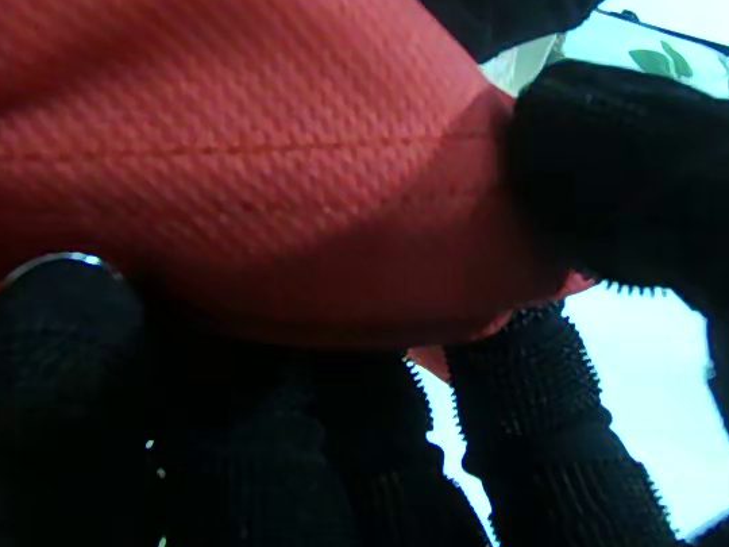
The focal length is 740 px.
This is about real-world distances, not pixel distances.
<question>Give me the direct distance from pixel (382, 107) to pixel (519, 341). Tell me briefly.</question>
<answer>My estimate is 4.3 cm.</answer>
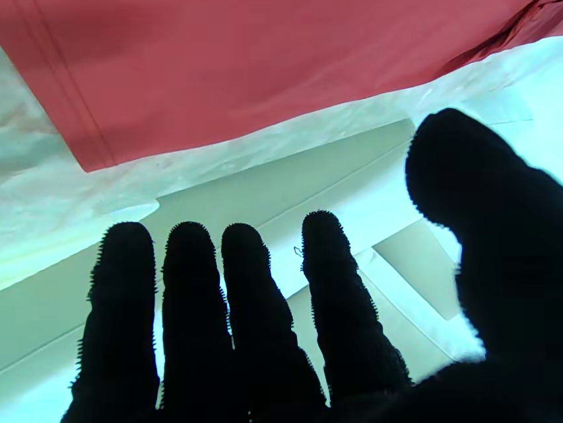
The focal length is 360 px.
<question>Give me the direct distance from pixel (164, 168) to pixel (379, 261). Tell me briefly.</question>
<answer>My estimate is 27.2 cm.</answer>
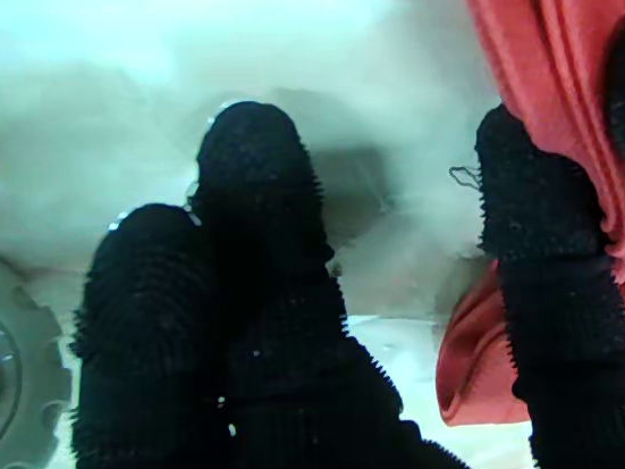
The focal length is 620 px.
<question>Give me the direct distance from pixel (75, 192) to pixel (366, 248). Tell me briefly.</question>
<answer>My estimate is 5.5 cm.</answer>
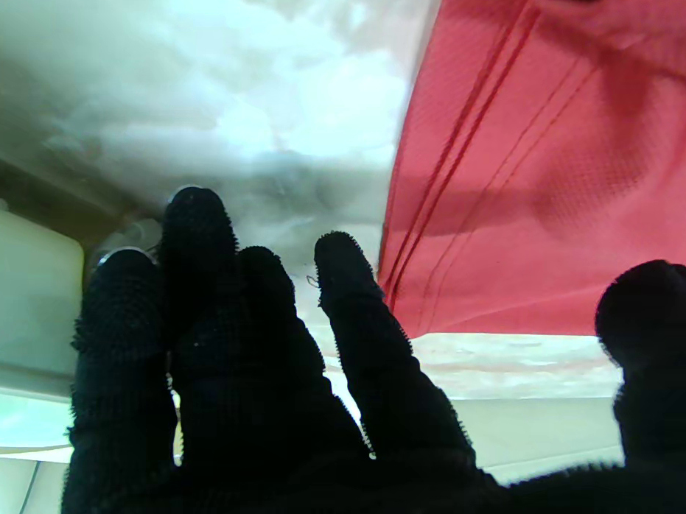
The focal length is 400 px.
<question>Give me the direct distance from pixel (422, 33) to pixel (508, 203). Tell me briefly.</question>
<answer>My estimate is 7.5 cm.</answer>
